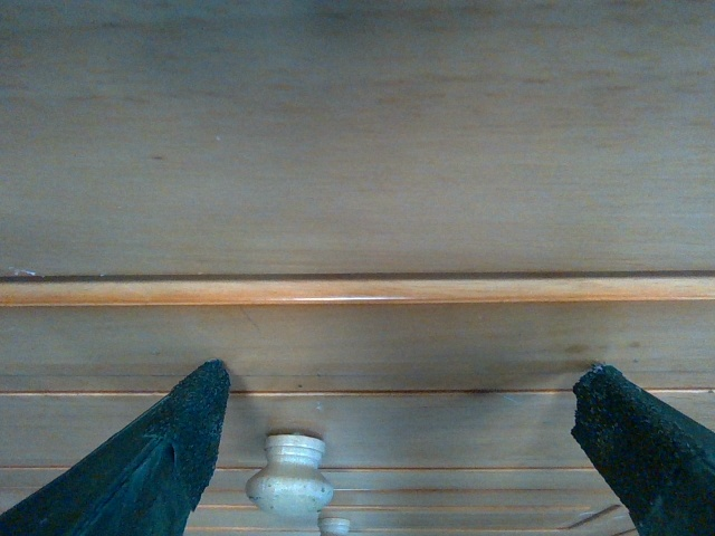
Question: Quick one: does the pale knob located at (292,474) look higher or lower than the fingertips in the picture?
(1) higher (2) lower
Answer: 2

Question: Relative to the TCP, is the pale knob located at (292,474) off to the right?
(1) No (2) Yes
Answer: 1

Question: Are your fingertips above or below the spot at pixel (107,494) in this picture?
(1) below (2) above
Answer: 2

